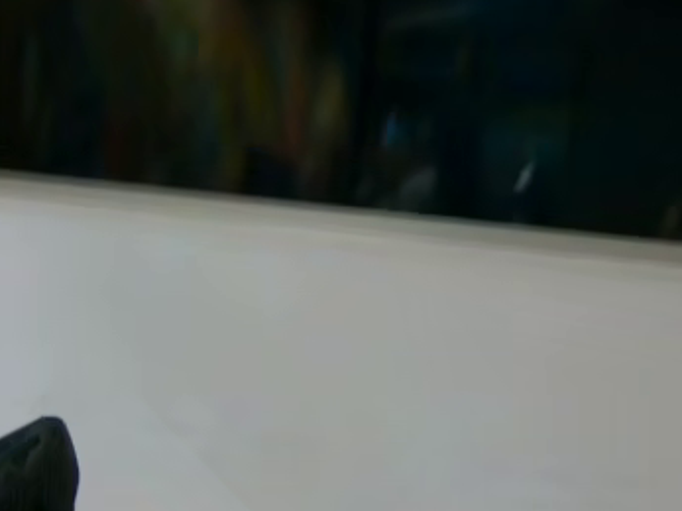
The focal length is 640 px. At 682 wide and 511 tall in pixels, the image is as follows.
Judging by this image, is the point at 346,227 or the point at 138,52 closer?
the point at 346,227

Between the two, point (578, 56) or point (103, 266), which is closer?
point (578, 56)

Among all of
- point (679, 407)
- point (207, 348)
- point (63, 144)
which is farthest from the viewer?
point (63, 144)

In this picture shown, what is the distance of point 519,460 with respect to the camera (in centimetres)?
60.6

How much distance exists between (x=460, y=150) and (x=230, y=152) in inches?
9.26

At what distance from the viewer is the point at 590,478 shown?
1.948 feet

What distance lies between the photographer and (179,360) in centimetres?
66.5

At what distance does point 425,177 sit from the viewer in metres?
0.629

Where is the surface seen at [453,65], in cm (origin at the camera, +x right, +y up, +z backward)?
(11.0, 18.5, -61.4)

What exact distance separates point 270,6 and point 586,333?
1.461 feet

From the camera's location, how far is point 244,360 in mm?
652

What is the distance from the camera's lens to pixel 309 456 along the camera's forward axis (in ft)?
2.124

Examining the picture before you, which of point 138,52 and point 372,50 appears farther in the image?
point 138,52

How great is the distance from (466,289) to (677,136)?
246 millimetres

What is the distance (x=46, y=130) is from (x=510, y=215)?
0.500m

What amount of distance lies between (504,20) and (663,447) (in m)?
0.431

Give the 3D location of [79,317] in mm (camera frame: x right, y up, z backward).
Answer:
(-270, -64, -682)

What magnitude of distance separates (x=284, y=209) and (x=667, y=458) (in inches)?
17.08

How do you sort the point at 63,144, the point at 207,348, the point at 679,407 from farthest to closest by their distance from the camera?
the point at 63,144 → the point at 207,348 → the point at 679,407

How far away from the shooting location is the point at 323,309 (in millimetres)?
632

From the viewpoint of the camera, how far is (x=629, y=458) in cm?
58.5

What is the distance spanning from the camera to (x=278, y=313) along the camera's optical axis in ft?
2.102

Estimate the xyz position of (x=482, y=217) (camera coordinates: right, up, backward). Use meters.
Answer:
(0.140, 0.038, -0.622)
